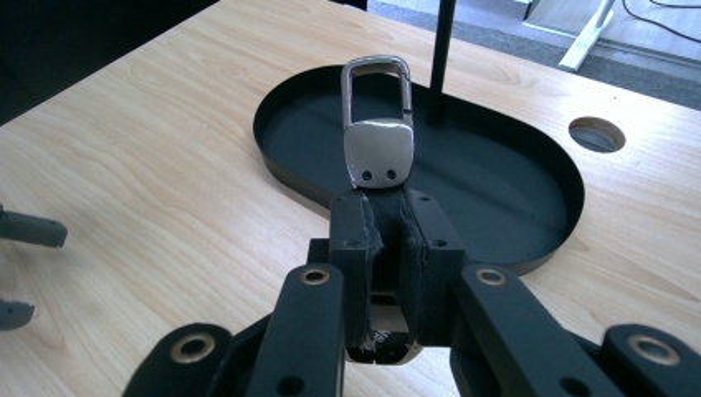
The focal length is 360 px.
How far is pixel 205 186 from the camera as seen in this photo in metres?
0.335

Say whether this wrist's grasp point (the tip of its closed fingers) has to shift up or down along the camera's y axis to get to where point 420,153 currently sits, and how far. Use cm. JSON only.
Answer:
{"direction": "up", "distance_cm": 4.9}

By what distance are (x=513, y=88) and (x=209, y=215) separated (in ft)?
1.118

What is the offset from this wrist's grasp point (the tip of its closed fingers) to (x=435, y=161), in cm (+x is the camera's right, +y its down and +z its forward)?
(7.1, -4.1, 22.2)

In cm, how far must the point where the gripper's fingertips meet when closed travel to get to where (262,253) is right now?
19.9

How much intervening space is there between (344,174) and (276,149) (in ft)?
0.250

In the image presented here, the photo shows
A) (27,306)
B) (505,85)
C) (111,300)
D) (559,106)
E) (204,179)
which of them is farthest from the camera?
(505,85)

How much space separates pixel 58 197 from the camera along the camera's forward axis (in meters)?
0.339

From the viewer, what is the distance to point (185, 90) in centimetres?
42.4

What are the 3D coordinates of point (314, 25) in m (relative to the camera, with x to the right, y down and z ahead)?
(-0.048, -0.237, 0.492)

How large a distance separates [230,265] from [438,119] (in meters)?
0.237

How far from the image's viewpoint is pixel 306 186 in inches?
11.91

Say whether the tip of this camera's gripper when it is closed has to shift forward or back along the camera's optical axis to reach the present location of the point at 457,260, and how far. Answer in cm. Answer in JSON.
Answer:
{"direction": "back", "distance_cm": 4.2}

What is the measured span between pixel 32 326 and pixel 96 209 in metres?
0.105

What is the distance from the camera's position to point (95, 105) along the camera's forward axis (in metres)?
0.418

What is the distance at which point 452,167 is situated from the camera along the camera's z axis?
328 mm

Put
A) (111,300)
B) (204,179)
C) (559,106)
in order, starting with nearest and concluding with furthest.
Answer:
1. (111,300)
2. (204,179)
3. (559,106)

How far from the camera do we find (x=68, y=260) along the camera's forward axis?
0.977 ft

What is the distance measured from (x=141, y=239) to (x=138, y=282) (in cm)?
4.1

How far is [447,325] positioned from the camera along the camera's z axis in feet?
0.245

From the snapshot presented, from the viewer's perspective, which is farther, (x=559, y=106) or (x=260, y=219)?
(x=559, y=106)

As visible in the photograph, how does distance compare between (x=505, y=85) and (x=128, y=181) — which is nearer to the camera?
(x=128, y=181)

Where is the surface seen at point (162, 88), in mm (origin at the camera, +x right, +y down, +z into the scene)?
(-224, -131, 428)

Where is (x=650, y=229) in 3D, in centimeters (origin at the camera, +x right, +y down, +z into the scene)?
(23.9, 2.5, 28.3)

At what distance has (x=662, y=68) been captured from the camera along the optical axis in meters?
1.365

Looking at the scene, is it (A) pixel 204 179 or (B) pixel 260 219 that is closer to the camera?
(B) pixel 260 219

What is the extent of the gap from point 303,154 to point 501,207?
0.186 meters
